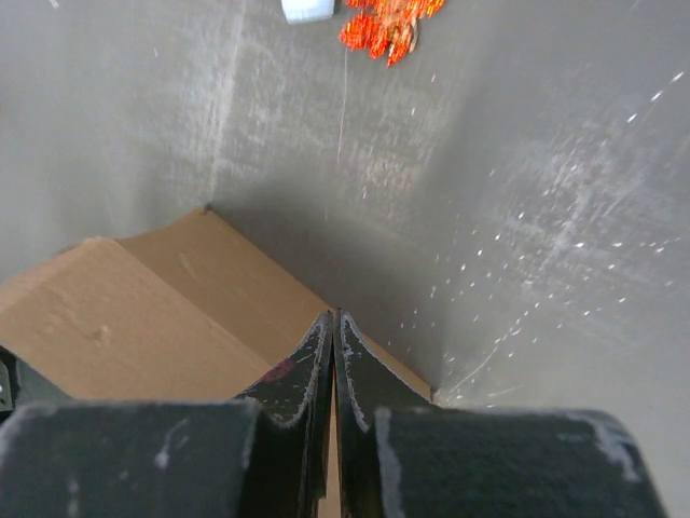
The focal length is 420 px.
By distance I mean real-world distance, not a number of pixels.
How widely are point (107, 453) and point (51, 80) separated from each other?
28.8cm

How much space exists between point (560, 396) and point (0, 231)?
398 millimetres

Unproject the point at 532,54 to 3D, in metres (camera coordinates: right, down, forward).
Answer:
(0.078, -0.087, 0.174)

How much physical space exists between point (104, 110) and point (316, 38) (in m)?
0.14

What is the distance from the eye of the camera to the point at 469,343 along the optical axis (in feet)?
0.79

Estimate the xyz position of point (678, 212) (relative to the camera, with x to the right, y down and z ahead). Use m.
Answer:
(0.147, -0.022, 0.183)

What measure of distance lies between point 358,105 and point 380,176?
0.117ft

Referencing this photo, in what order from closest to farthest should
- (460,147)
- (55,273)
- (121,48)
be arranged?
(55,273) < (460,147) < (121,48)

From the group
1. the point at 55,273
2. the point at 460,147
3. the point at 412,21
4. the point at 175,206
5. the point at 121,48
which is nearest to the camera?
the point at 55,273

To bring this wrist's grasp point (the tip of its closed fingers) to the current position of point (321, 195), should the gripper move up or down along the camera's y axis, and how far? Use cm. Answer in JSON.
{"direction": "up", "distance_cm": 5.6}

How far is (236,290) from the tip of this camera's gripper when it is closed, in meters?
0.07

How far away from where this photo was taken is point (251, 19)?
0.20 m

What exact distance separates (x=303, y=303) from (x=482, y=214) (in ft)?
0.35

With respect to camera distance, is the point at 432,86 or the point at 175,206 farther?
the point at 175,206

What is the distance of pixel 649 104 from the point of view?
17.0 centimetres

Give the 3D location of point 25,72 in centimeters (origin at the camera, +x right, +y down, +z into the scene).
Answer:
(-18.8, -11.2, 24.6)

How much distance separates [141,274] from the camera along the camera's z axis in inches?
6.40

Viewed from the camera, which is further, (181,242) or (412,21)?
(181,242)

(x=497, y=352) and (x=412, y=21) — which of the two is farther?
(x=497, y=352)

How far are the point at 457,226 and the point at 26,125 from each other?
270 mm

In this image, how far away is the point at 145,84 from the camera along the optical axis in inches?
8.97

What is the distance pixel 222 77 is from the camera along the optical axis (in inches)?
8.44

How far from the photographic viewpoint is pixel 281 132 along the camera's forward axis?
218 mm

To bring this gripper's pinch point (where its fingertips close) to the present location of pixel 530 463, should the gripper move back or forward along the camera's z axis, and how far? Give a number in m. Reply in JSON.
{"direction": "back", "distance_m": 0.118}

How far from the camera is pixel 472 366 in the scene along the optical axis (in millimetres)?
246

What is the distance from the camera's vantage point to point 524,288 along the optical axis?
0.714 ft

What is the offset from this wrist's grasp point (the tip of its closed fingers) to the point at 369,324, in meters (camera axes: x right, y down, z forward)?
(0.018, 0.017, 0.105)
